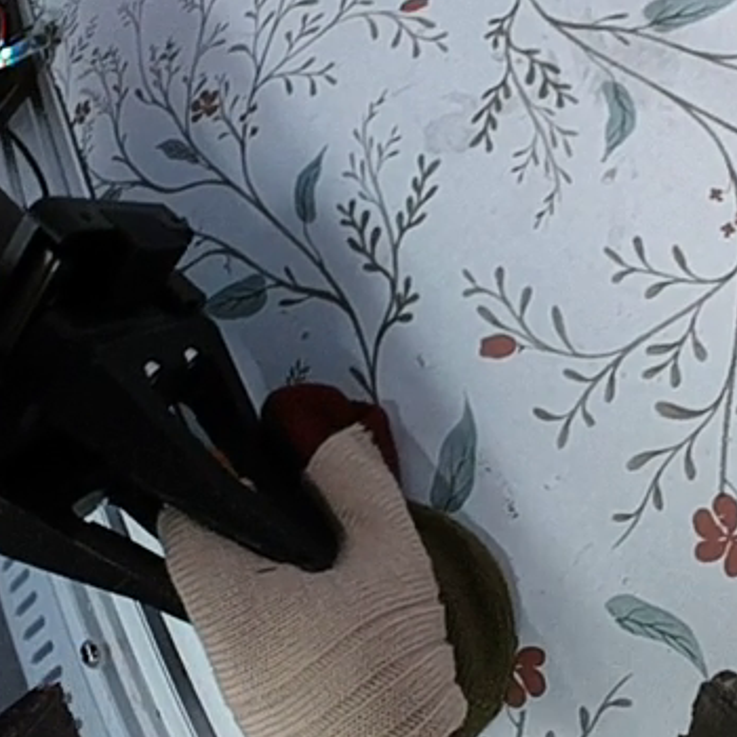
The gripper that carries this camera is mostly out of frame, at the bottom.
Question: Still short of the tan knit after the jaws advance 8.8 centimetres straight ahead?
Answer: No.

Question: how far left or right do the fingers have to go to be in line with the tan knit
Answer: 1.0 centimetres left.

